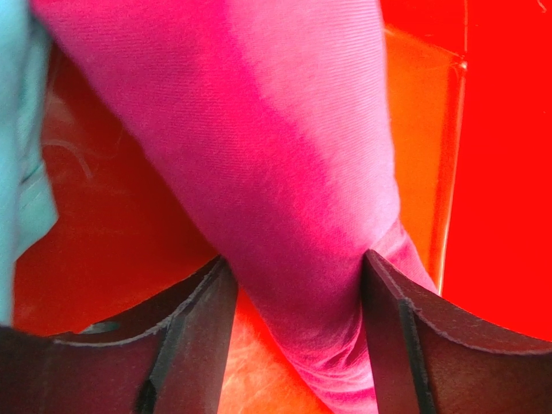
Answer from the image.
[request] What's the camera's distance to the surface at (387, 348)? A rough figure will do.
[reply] ~101 millimeters
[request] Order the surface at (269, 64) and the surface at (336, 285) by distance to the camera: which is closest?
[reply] The surface at (269, 64)
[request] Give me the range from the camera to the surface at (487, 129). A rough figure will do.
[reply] ~230 millimeters
